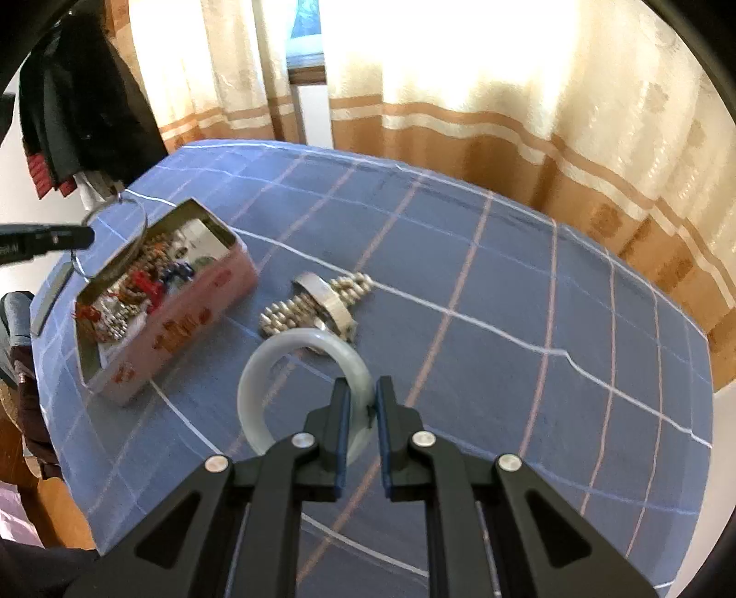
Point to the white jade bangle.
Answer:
(258,382)

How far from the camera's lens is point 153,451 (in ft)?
0.532

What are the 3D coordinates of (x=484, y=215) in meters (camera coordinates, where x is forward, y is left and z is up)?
(0.283, -0.141, 0.111)

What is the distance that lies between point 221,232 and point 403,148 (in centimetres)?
52.4

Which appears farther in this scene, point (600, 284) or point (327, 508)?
point (600, 284)

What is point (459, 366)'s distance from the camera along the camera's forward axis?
196 millimetres

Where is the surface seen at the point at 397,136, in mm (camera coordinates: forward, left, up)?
(563, -89, 414)

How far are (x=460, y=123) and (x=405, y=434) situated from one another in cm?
64.3

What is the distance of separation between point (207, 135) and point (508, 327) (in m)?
1.170

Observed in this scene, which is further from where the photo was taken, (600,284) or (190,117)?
(190,117)

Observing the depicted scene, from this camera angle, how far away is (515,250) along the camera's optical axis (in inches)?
10.03

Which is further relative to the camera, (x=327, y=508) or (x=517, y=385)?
(x=517, y=385)

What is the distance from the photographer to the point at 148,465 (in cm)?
15.5

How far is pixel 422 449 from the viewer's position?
2.91 inches

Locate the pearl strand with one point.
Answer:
[285,313]

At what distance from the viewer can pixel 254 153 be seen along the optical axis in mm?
402

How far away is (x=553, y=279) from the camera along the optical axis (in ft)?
0.762

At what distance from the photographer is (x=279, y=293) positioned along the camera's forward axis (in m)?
0.243

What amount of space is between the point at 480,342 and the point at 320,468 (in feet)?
0.562
